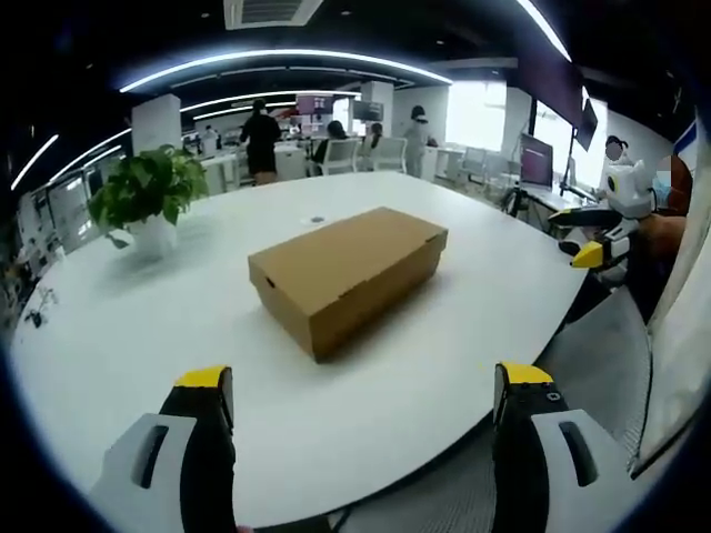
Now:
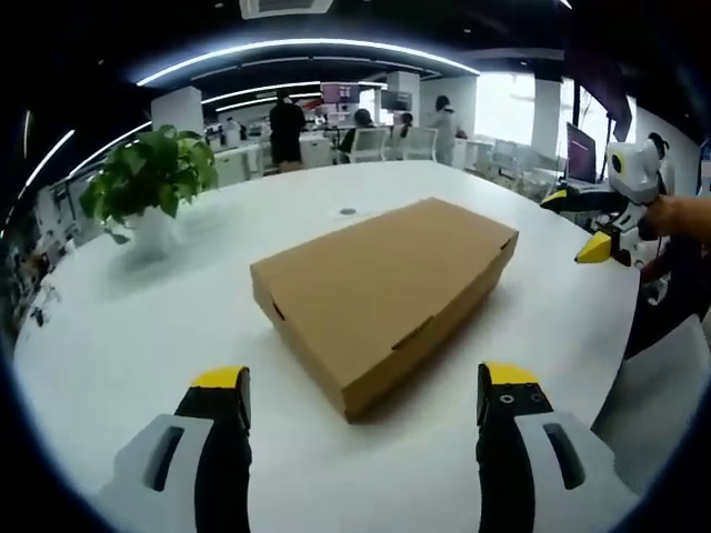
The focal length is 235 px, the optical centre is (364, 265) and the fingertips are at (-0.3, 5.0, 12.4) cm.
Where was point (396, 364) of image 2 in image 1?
[344, 312]
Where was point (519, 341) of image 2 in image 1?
[449, 313]
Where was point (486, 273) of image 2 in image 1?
[412, 258]
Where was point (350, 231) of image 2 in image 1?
[319, 232]
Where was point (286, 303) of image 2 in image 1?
[275, 275]
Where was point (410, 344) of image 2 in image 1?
[350, 297]
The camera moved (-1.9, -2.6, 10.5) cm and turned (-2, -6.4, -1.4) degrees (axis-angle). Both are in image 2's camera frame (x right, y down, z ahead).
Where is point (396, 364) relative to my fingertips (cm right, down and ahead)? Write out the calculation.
In image 1: (344, 312)
Lens distortion: too large to triangulate
Estimated depth ≈ 15.4 cm
Right of the camera ≈ 2.2 cm
Down from the camera ≈ 7.0 cm
From the fingertips = (right, down, depth) - fingertips = (2.2, 7.0, 15.4) - (-0.3, 5.0, 12.4) = (2.5, 2.0, 3.0) cm
If I closed now, would that point be between the fingertips? no
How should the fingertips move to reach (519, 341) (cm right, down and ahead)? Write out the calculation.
In image 1: (449, 313)
Lens distortion: too large to triangulate
Estimated depth ≈ 23.3 cm
Right of the camera ≈ 19.2 cm
Down from the camera ≈ 9.4 cm
From the fingertips = (right, down, depth) - fingertips = (19.2, 9.4, 23.3) - (-0.3, 5.0, 12.4) = (19.5, 4.4, 10.9) cm
If I closed now, would that point be between the fingertips? no
